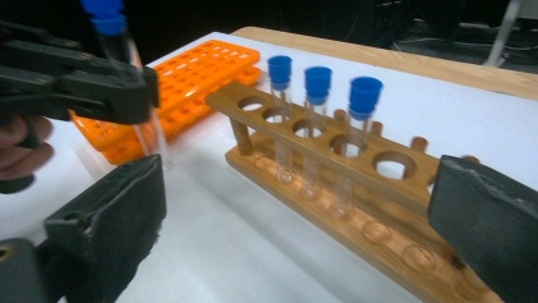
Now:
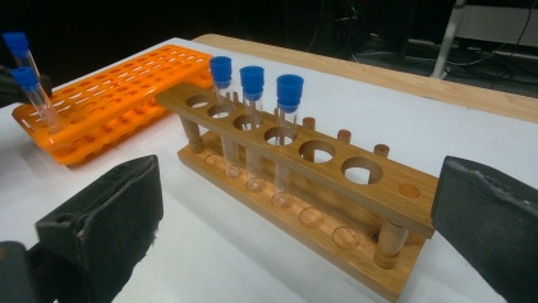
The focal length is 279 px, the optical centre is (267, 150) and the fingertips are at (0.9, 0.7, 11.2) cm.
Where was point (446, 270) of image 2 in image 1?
out of view
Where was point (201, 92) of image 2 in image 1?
[253, 93]
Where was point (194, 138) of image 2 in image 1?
[243, 140]
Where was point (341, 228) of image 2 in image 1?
[412, 247]
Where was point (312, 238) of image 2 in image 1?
[378, 257]
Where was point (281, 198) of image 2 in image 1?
[340, 209]
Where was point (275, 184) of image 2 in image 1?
[334, 194]
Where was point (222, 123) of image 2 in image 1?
[277, 127]
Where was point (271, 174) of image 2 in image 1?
[330, 183]
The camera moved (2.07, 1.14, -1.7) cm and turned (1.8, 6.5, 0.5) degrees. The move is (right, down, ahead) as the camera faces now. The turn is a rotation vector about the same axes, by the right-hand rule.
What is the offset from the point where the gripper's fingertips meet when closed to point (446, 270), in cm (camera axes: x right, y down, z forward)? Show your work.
In image 1: out of view, so can't triangulate
Estimated depth: about 19.5 cm
Right of the camera: about 12.7 cm
Down from the camera: about 8.5 cm
Offset = (right, down, depth) - fingertips = (12.7, 8.5, 19.5) - (0.9, 0.7, 11.2) = (11.8, 7.8, 8.3) cm
Is that point where the fingertips would close? no
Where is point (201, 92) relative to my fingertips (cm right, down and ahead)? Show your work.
In image 1: (253, 93)
Lens distortion: small
Without the rotation = (253, 93) rotated by (-1.8, -6.5, -0.5) degrees = (221, 102)
Disparity in x = 221 - 201 = 20 px
Pixels from centre = 221 - 267 = -46 px
Depth = (focal length * move right - pixels from centre * move ahead) / disparity = (279 * 2.07 - (-46) * (-1.7)) / 20 = (577.53 - 78.2) / 20 = 499.33 / 20 = 25.0 cm
Right of the camera = (x - centre x) * depth / focal length = (201 - 267) * 25.0 / 279 = -5.9 cm
Down from the camera = (y - centre y) * depth / focal length = (92 - 150) * 25.0 / 279 = -5.2 cm
Offset = (right, down, depth) - fingertips = (-5.9, -5.2, 25.0) - (0.9, 0.7, 11.2) = (-6.8, -5.9, 13.8) cm
Is that point where the fingertips would close? no
